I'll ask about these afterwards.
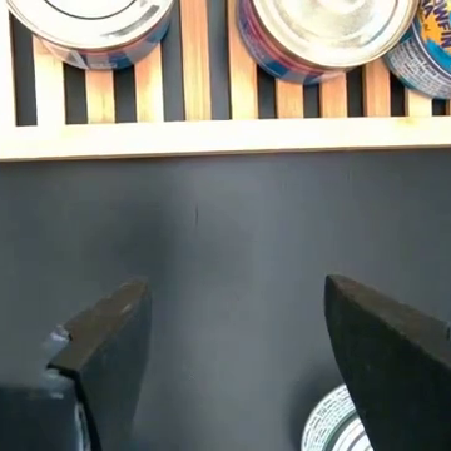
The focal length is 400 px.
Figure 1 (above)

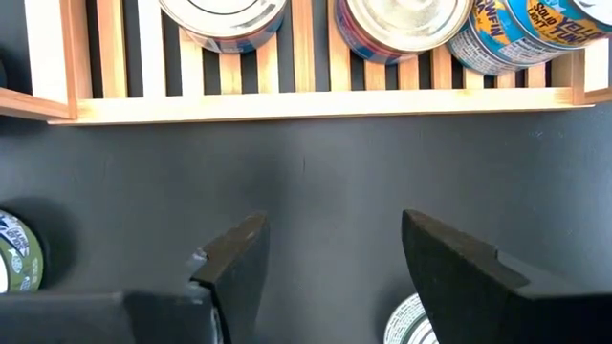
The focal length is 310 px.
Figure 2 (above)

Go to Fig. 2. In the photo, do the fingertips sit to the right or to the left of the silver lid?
left

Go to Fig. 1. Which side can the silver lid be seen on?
right

